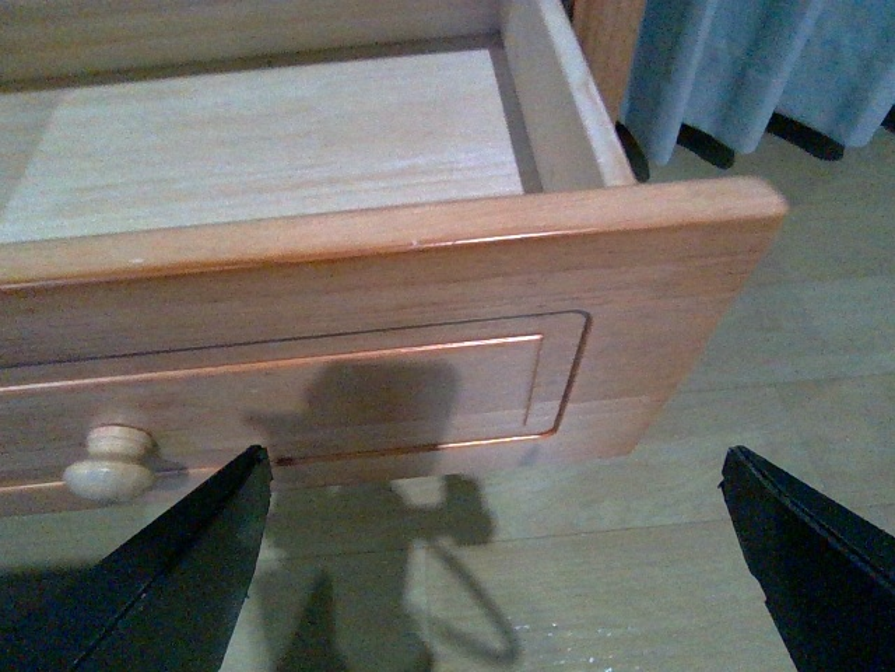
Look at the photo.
**Question:** Is the drawer located at 418,329 sitting left or right of the fingertips? Return JSON.
**Answer:** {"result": "left"}

**Question:** How far must the jaws travel forward to reach the level of the drawer located at 418,329? Use cm. A rough figure will do. Return JSON.
**Answer:** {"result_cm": 4}

